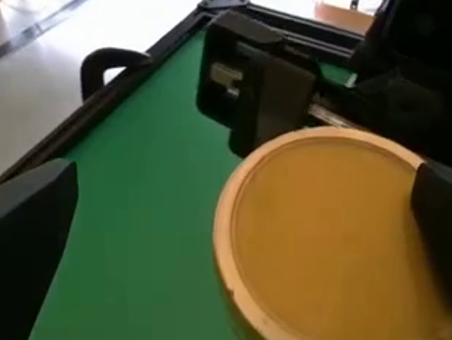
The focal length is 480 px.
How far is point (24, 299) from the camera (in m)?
0.078
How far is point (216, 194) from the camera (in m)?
0.436
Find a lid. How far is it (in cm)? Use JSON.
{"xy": [333, 222], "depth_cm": 10.2}
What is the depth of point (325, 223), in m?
0.102
